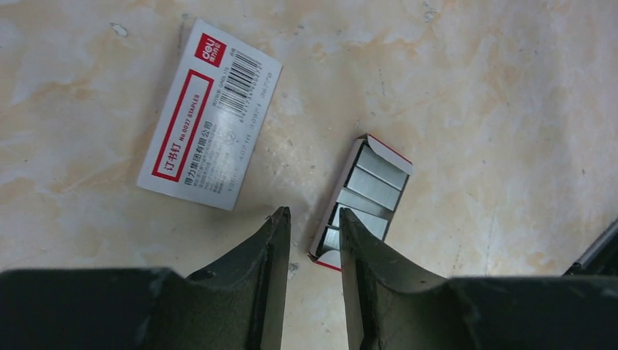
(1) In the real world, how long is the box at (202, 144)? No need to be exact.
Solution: approx. 3 in
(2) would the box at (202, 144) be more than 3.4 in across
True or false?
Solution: false
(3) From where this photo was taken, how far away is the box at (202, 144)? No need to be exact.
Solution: approx. 5 in
